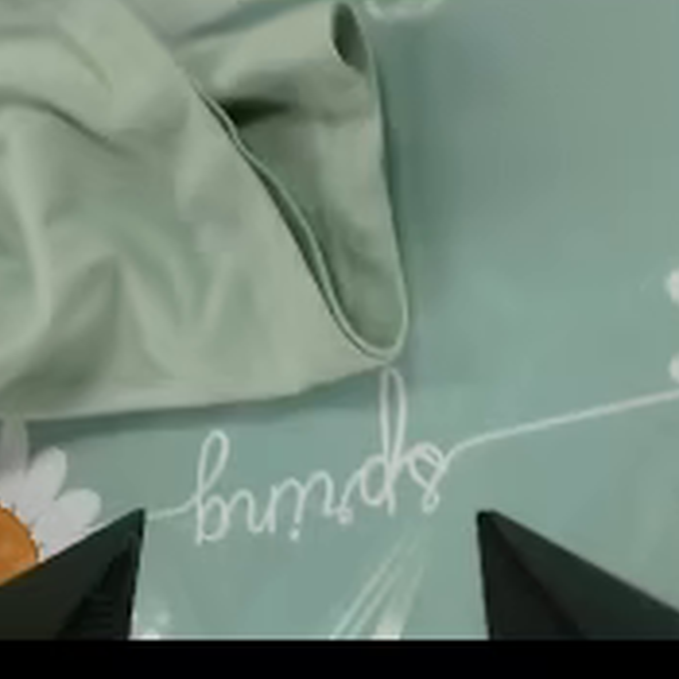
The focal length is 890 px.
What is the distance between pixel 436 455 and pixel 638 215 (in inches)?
3.50

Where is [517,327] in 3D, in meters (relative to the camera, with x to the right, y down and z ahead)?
(0.048, -0.003, 0.243)

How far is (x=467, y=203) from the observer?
0.783ft

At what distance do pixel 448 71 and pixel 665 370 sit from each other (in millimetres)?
95

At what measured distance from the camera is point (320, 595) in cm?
29.6

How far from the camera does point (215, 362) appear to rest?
28.4 centimetres

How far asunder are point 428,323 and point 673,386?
0.07 meters

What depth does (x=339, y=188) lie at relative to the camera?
9.87 inches

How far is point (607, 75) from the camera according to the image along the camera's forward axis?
21.7 cm

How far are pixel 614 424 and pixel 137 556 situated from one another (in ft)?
0.43

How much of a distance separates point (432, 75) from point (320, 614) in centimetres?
17.7

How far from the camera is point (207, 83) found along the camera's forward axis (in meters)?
0.25

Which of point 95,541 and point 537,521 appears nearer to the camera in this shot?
point 95,541

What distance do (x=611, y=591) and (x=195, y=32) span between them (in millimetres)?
187

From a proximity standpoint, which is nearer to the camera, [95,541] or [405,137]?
[95,541]

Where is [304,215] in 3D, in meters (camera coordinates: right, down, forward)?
(-0.010, -0.036, 0.258)

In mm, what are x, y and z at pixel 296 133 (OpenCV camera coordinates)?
(-12, -58, 251)

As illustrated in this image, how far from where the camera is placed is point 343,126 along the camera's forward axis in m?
0.24

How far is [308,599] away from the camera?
298 mm

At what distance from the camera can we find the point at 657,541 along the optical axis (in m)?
0.24

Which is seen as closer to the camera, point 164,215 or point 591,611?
point 591,611
